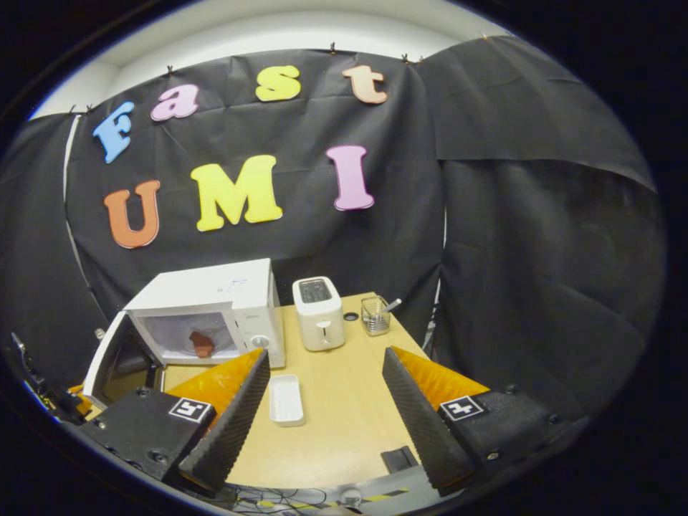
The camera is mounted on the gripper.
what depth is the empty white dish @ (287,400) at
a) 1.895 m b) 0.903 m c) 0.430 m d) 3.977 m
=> c
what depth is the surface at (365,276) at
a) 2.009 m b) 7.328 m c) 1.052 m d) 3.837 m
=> c
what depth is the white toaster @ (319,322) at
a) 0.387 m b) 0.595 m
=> b
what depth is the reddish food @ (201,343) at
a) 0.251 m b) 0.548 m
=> b
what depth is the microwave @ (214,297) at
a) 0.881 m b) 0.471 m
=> b
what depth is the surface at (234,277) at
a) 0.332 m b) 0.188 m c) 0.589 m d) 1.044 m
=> c
